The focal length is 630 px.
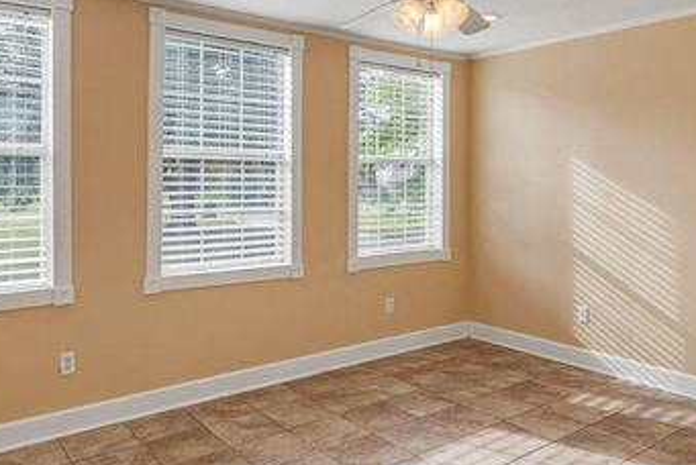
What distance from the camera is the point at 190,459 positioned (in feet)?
10.8

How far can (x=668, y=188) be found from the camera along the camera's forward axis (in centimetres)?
414

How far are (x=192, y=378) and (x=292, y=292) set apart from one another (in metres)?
0.87

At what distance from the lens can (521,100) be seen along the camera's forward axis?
5.04 metres

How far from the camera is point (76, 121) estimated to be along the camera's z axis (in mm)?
3493

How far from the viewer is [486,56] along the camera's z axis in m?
5.28

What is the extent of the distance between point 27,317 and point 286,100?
2.09 metres

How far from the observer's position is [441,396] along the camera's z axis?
165 inches

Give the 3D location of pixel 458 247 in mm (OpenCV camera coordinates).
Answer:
(976, 124, 5558)

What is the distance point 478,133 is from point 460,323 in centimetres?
168

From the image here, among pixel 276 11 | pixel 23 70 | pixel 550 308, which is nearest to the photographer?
pixel 23 70

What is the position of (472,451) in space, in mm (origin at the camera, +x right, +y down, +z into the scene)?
(649, 1127, 3369)

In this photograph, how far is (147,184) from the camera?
149 inches

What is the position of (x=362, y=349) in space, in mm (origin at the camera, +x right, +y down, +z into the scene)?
(113, 883, 4905)

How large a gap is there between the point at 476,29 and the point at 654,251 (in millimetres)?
2235

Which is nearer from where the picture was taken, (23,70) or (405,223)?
(23,70)

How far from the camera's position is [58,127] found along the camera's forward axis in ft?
11.2

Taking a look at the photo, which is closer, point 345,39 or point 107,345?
point 107,345

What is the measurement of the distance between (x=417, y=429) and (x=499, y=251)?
2.13 meters

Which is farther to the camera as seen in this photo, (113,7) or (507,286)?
(507,286)

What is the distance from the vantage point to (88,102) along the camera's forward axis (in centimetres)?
352

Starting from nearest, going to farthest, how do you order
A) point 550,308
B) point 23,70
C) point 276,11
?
1. point 23,70
2. point 276,11
3. point 550,308

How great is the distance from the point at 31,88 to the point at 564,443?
345 cm
